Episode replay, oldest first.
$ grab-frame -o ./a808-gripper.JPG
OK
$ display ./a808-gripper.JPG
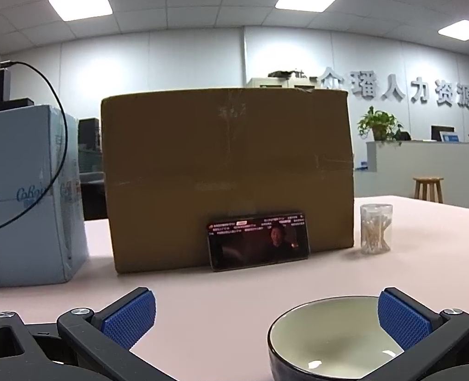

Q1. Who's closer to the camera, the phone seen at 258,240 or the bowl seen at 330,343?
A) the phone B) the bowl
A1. B

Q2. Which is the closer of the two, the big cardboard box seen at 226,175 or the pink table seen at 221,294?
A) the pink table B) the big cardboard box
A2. A

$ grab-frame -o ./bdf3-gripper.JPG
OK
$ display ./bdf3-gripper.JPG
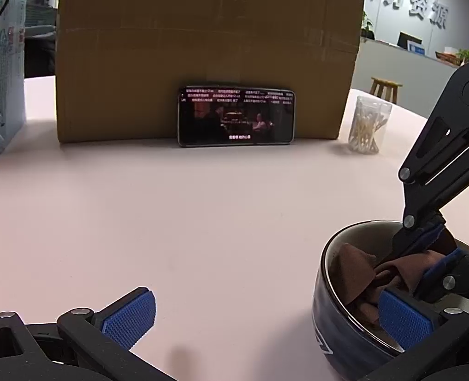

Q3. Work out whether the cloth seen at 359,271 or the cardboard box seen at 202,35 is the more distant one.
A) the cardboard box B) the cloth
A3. A

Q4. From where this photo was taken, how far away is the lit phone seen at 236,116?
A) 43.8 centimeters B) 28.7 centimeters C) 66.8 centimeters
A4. A

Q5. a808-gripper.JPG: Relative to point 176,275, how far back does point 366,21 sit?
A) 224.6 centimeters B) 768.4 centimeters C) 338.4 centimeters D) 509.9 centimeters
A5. C

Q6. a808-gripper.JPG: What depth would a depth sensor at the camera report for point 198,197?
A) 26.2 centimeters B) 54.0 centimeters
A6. B

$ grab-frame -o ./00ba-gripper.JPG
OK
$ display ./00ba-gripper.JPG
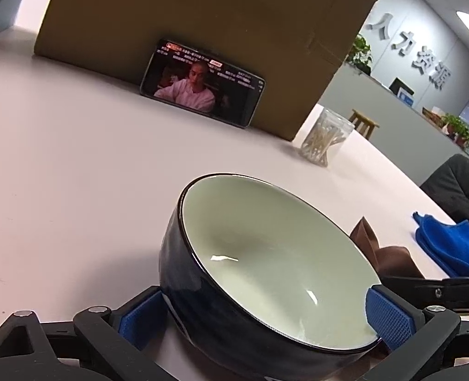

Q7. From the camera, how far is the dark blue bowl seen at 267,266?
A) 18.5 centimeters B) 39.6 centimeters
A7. A

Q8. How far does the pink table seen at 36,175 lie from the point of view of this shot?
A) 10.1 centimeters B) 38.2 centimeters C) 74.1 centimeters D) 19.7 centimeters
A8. D

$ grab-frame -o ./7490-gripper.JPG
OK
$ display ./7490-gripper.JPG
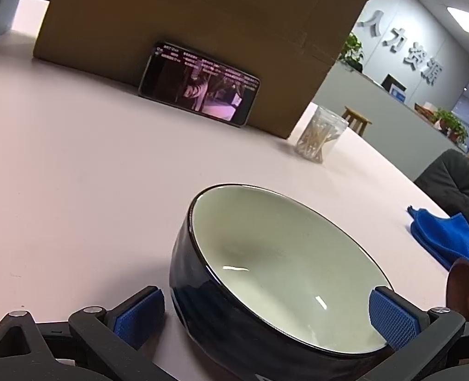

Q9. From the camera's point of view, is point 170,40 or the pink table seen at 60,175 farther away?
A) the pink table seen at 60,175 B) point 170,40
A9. B

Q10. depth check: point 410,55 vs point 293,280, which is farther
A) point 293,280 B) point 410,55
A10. B

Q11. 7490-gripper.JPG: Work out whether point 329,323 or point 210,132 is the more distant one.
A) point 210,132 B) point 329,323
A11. A

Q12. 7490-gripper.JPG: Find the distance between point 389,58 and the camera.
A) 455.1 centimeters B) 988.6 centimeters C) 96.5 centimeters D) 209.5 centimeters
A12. A

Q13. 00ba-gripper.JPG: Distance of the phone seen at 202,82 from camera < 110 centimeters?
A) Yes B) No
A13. A

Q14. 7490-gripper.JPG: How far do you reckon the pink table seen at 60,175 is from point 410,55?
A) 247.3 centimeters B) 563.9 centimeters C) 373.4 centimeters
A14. B

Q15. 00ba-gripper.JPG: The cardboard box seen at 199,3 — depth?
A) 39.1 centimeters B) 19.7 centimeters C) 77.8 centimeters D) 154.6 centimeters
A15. A

